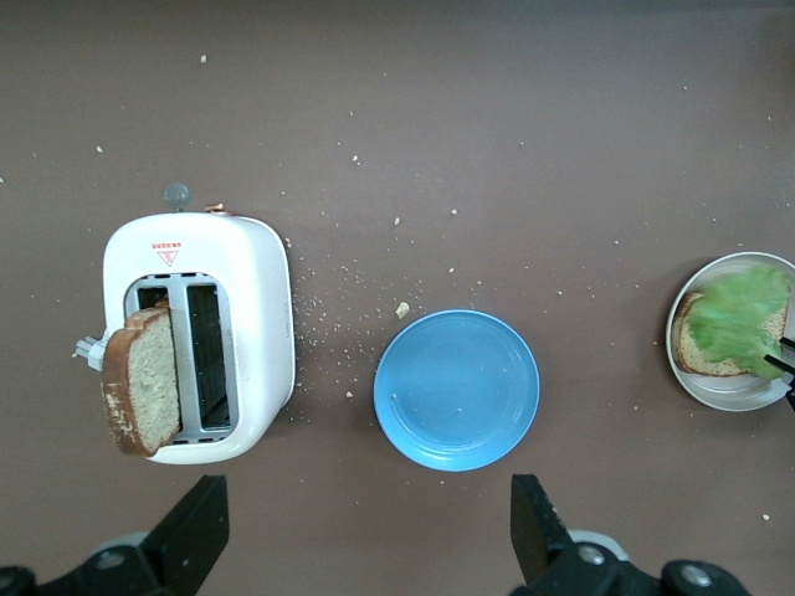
Query: If the next step is grabbing the white toaster located at (254, 287), which way, right or left in the camera image, should the gripper head?
Result: left
Query: Relative to the gripper, which way, right or left in the camera view, is the white toaster located at (254, 287)'s sideways misalignment?
Result: left
